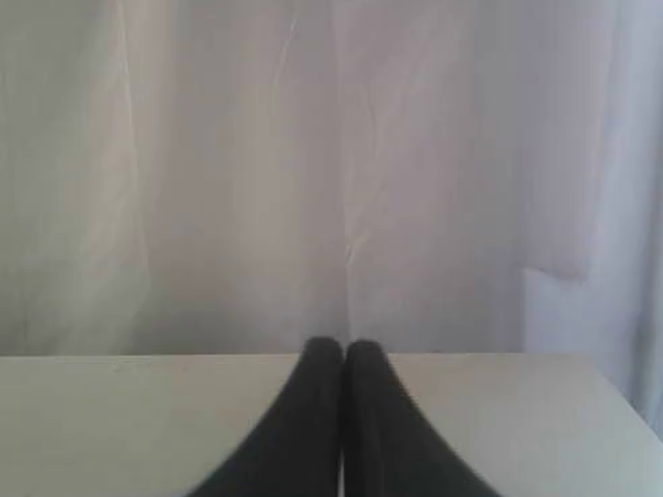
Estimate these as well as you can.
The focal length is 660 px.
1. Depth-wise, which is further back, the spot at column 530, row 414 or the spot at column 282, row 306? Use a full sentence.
Of the spot at column 530, row 414 and the spot at column 282, row 306, the more distant from the viewpoint is the spot at column 282, row 306.
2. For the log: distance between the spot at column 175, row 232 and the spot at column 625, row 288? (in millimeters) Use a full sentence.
The spot at column 175, row 232 and the spot at column 625, row 288 sit about 564 millimetres from each other.
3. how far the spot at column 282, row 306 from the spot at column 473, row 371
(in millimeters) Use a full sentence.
The distance of the spot at column 282, row 306 from the spot at column 473, row 371 is about 244 millimetres.
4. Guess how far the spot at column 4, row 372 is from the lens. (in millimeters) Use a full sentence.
The estimated depth of the spot at column 4, row 372 from the camera is 769 millimetres.
